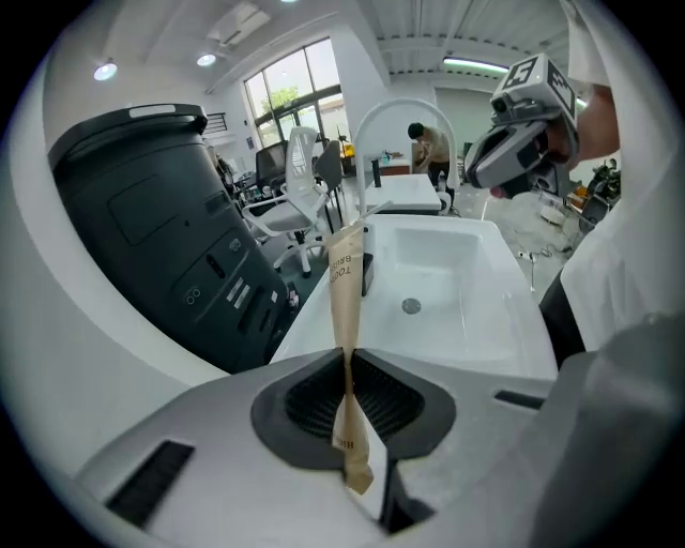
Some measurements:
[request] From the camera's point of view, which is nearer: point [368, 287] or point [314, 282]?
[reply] point [368, 287]
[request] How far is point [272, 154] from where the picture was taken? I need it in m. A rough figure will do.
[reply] 1.43
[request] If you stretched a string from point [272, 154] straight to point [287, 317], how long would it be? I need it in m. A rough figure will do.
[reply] 1.69
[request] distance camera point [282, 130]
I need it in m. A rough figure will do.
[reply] 4.05
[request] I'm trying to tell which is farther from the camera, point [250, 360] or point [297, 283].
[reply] point [297, 283]
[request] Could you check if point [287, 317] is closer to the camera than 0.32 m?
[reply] no
